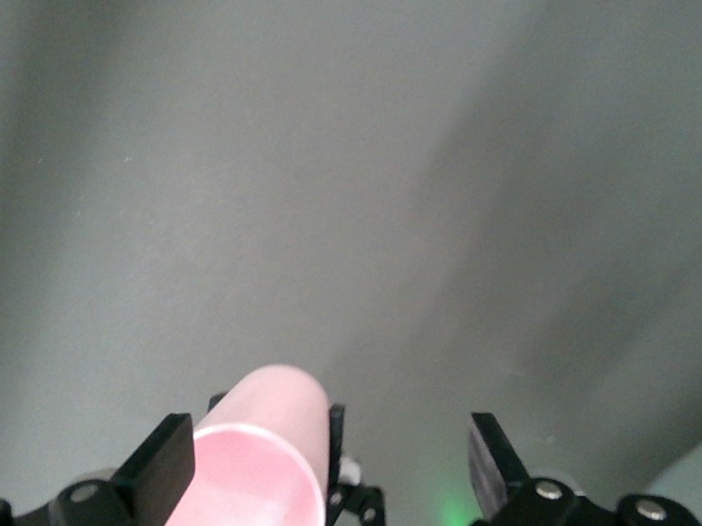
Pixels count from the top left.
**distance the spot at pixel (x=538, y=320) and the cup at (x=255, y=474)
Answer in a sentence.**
In the real scene, the spot at pixel (x=538, y=320) and the cup at (x=255, y=474) are separated by 51.4 cm, point to point.

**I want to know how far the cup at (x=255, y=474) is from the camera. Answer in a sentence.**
Along the camera's viewing axis, the cup at (x=255, y=474) is 25.0 cm out.

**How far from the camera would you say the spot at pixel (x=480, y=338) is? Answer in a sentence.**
The distance between the lens and the spot at pixel (x=480, y=338) is 66.7 cm.

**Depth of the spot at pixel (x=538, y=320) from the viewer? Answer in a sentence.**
From the lens, the spot at pixel (x=538, y=320) is about 65.5 cm away.

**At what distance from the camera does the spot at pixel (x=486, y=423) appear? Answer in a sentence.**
Measured from the camera, the spot at pixel (x=486, y=423) is 13.8 cm away.

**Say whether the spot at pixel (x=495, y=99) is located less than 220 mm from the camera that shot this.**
No.

